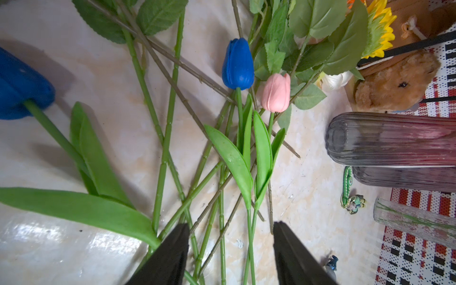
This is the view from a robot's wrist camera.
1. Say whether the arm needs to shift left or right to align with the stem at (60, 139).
left
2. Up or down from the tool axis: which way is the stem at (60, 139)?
up
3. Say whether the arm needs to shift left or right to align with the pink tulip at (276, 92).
right
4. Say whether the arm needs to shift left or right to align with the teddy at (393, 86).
right
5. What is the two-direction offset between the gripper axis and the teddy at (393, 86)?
13.1 inches to the right; 1.3 inches up
